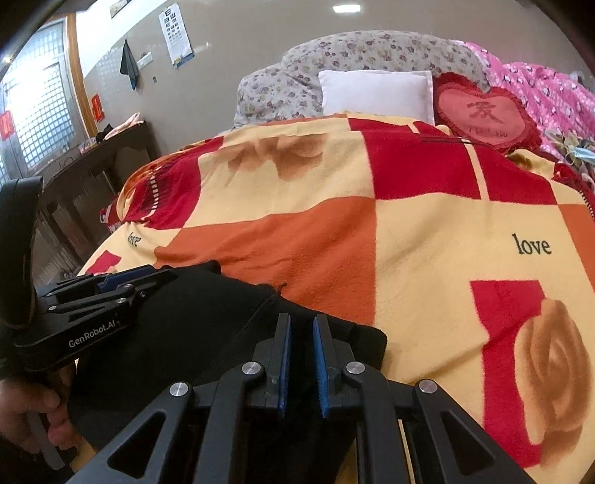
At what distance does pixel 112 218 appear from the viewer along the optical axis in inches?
51.94

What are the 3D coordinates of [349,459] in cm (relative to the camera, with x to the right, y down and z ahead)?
(2.7, 11.1, 7.9)

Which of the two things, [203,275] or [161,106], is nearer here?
[203,275]

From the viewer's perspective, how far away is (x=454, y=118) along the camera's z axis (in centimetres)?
57.0

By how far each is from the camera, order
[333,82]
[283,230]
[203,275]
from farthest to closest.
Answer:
[333,82]
[283,230]
[203,275]

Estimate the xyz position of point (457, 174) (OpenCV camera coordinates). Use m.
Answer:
(0.175, -0.079, 0.208)

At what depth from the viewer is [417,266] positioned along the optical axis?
6.67 inches

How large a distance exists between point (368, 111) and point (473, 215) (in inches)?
23.28

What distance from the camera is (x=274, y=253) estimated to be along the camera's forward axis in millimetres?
212

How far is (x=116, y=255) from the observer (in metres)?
0.29

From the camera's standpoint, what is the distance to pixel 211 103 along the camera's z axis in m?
1.21

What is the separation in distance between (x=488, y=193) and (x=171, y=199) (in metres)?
0.47

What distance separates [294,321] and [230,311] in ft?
0.13

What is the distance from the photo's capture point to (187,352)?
108 millimetres

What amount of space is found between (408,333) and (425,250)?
7.9cm

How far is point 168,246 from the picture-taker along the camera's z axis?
26.6cm

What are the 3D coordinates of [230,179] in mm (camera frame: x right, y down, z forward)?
(-93, -89, 311)

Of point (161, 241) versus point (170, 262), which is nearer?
point (170, 262)

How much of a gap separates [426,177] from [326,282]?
0.16m

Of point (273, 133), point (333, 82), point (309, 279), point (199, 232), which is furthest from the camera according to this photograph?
point (333, 82)

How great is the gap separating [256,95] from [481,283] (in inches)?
39.66

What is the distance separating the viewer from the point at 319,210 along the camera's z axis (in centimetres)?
23.2

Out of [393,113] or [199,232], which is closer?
[199,232]
